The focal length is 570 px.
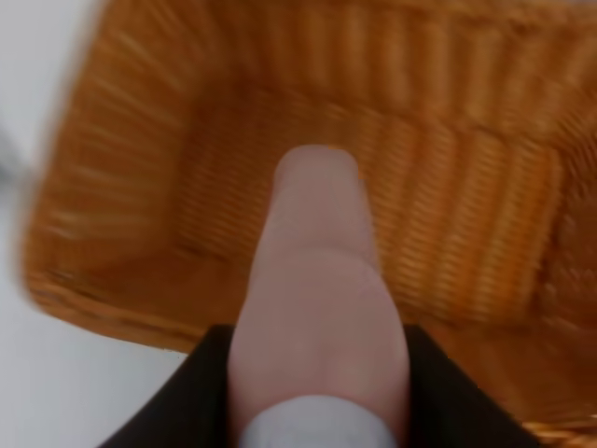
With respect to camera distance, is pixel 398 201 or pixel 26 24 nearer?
pixel 398 201

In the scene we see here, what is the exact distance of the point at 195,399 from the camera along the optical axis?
0.087 m

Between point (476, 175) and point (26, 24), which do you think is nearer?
point (476, 175)

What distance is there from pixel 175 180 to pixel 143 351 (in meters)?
0.108

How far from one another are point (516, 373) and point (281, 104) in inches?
7.65

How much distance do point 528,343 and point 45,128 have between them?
32.2cm

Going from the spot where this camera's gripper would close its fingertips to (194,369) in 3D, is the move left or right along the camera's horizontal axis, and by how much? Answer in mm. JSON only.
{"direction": "left", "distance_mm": 20}

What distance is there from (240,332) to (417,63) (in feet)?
0.738

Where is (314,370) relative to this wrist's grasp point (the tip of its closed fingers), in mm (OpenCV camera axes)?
(0, -7, -31)

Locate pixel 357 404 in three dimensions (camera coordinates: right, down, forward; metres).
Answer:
(0.009, 0.028, 0.088)

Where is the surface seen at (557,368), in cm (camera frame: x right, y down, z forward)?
(11.4, 6.3, 25.4)

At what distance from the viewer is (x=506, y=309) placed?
0.304 meters

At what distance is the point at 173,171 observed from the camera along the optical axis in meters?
0.338

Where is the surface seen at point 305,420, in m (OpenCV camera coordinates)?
(0.001, 0.029, 0.085)

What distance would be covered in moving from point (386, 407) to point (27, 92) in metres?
0.374

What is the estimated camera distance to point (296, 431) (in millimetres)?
84

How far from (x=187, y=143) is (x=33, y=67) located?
0.133 meters

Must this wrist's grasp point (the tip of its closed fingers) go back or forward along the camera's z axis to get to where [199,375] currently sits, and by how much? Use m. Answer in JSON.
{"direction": "back", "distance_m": 0.027}

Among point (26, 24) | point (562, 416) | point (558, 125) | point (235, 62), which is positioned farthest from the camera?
point (26, 24)

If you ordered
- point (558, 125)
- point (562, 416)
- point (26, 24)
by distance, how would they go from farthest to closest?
point (26, 24) > point (558, 125) > point (562, 416)

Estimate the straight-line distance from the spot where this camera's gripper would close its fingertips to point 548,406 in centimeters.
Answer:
15.0

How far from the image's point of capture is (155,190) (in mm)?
325

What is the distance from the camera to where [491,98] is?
0.298m

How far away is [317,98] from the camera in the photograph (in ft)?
1.101

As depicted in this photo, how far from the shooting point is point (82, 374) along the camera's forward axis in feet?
1.172

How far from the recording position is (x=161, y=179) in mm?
329

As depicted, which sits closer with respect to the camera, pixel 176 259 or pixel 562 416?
pixel 562 416
